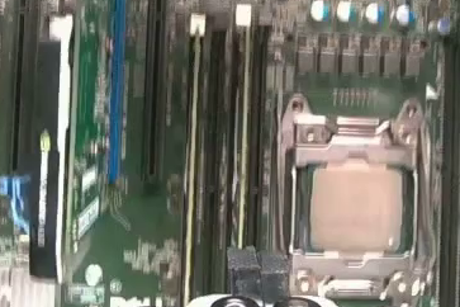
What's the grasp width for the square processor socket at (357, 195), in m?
Around 0.044 meters.
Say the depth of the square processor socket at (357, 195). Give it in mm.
Around 235 millimeters.
